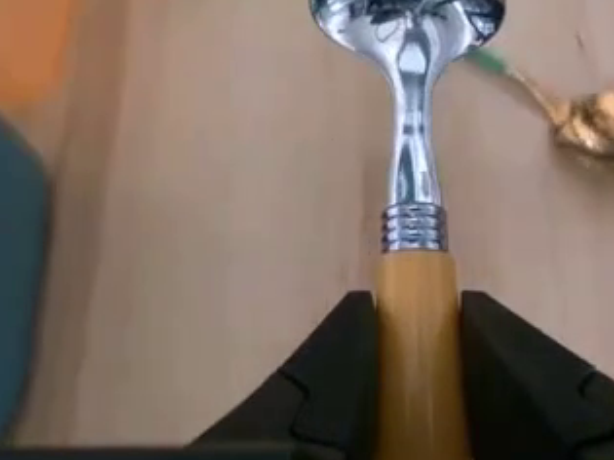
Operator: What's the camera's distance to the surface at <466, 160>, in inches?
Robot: Approx. 9.1 inches
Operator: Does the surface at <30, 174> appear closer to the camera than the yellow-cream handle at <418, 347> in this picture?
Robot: No
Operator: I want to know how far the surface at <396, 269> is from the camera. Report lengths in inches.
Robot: Approx. 4.0 inches
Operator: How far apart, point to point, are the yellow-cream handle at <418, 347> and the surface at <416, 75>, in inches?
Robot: Approx. 2.2 inches
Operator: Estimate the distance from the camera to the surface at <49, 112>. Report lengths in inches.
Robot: Approx. 11.6 inches
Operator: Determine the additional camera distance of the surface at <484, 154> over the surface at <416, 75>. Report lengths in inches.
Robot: Approx. 4.3 inches
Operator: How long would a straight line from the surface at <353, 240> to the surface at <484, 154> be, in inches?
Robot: Approx. 2.3 inches
